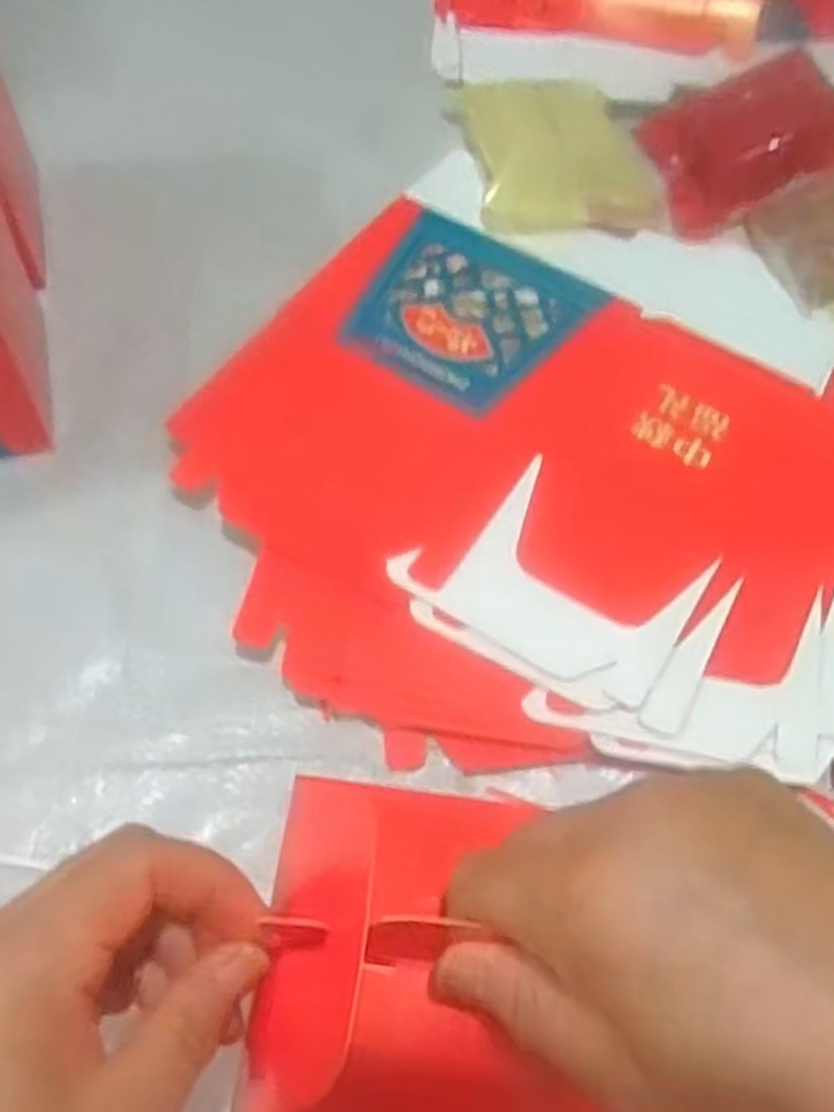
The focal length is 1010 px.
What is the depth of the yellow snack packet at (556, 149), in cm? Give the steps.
Endpoints: (449, 93), (664, 224)
Actual size: about 14.8 cm
Apparent size = sqrt((664 - 449)^2 + (224 - 93)^2) = 252 px
Distance = focal length * actual size / apparent size = 1010 * 14.8 / 252 = 59.3 cm
